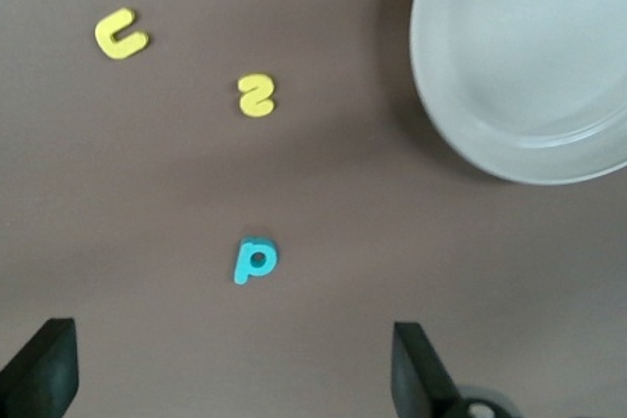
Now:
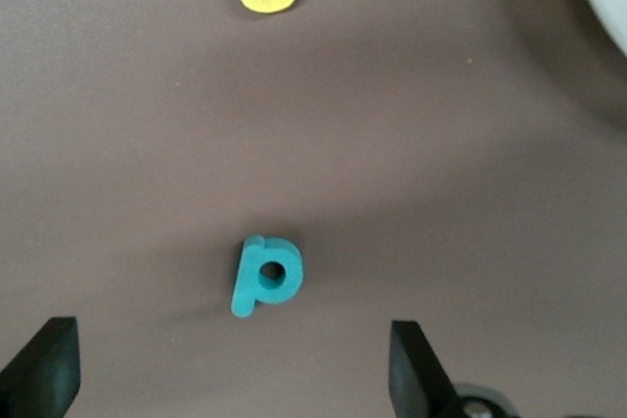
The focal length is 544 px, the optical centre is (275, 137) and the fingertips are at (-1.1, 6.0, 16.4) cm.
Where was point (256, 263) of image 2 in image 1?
[249, 253]
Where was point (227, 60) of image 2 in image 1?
[232, 141]
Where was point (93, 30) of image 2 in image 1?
[154, 126]
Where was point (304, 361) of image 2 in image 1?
[277, 309]
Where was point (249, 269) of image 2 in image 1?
[245, 256]
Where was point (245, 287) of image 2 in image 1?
[242, 266]
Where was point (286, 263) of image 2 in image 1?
[267, 253]
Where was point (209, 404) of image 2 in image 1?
[219, 336]
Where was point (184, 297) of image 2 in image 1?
[204, 272]
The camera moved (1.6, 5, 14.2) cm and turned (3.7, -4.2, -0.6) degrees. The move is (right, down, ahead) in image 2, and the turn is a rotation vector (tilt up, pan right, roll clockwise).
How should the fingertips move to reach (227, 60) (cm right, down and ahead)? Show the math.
In image 1: (232, 141)
Lens distortion: small
Without the rotation = (232, 141) rotated by (-3.7, 4.2, 0.6) degrees = (272, 176)
Shift in y = 176 - 60 = 116 px
Pixels from centre = 176 - 137 = 39 px
Depth = (focal length · move down - pixels from centre · move ahead) / shift = (544 · 5 - 39 · 14.2) / 116 = (2720 - 553.8) / 116 = 2166.2 / 116 = 18.7 cm
Right of the camera = (x - centre x) · depth / focal length = (227 - 275) · 18.7 / 544 = -1.6 cm
Down from the camera = (y - centre y) · depth / focal length = (60 - 137) · 18.7 / 544 = -2.6 cm
From the fingertips = (right, down, depth) - fingertips = (-1.6, -2.6, 18.7) - (-1.1, 6.0, 16.4) = (-0.5, -8.6, 2.3) cm
Between the fingers? no
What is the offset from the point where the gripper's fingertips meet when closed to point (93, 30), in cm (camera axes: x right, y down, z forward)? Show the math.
In image 1: (154, 126)
Lens distortion: small
Without the rotation = (154, 126) rotated by (-3.7, 4.2, 0.6) degrees = (195, 160)
Shift in y = 160 - 30 = 130 px
Pixels from centre = 160 - 137 = 23 px
Depth = (focal length · move down - pixels from centre · move ahead) / shift = (544 · 5 - 23 · 14.2) / 130 = (2720 - 326.6) / 130 = 2393.4 / 130 = 18.4 cm
Right of the camera = (x - centre x) · depth / focal length = (93 - 275) · 18.4 / 544 = -6.2 cm
Down from the camera = (y - centre y) · depth / focal length = (30 - 137) · 18.4 / 544 = -3.6 cm
From the fingertips = (right, down, depth) - fingertips = (-6.2, -3.6, 18.4) - (-1.1, 6.0, 16.4) = (-5.1, -9.6, 2.0) cm
Between the fingers? no
